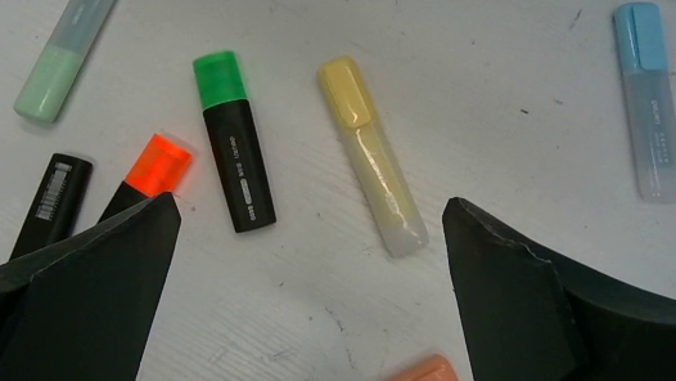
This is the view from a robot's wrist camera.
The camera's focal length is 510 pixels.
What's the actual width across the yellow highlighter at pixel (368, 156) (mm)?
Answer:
approx. 24 millimeters
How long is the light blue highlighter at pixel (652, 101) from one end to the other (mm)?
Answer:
approx. 115 millimeters
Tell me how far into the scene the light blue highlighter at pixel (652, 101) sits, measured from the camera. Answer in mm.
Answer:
approx. 281 millimeters
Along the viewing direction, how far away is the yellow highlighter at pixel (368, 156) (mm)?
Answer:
approx. 280 millimeters
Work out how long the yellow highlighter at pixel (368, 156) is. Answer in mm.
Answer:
approx. 118 millimeters
